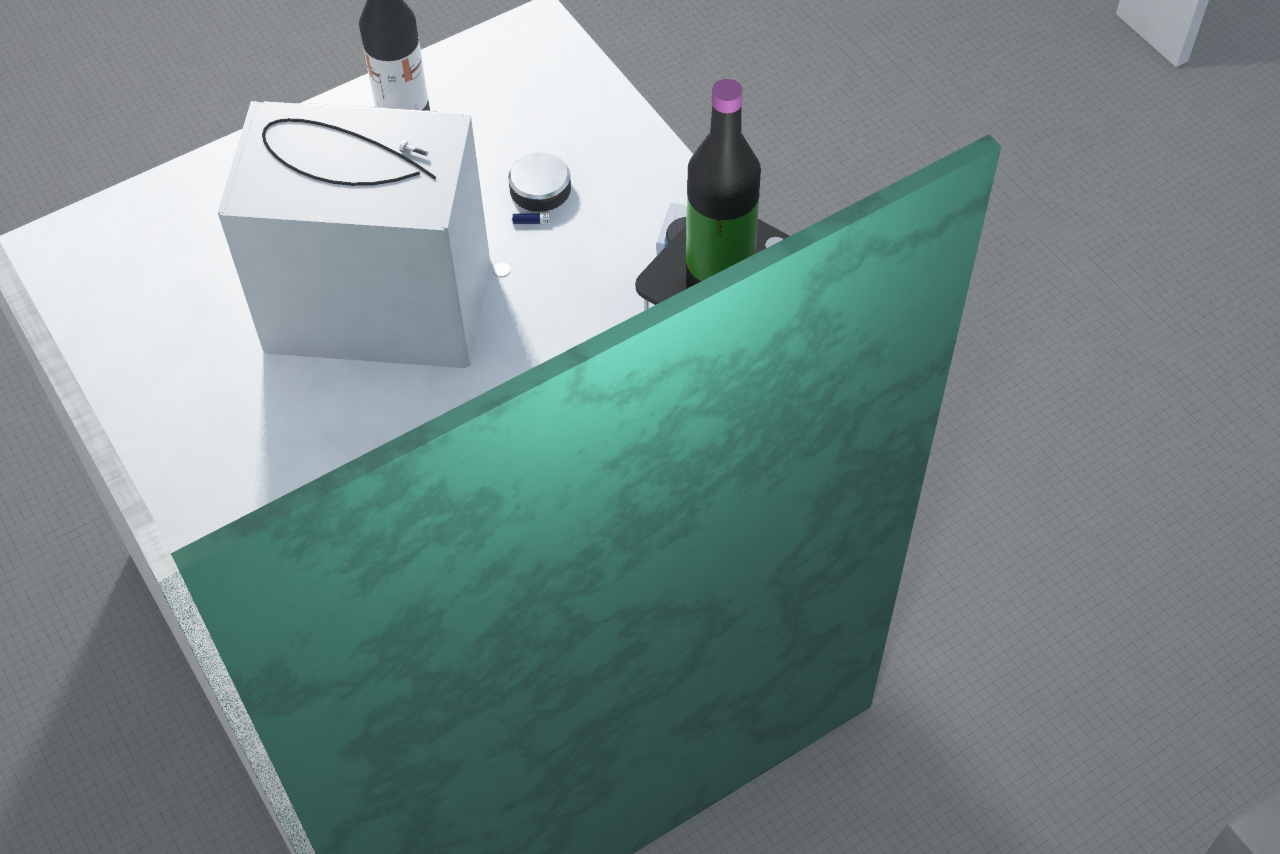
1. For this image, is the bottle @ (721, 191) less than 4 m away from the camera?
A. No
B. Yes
B. Yes
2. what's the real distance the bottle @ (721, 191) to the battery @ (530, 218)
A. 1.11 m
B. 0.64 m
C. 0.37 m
B. 0.64 m
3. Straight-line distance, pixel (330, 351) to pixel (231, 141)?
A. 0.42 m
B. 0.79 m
A. 0.42 m
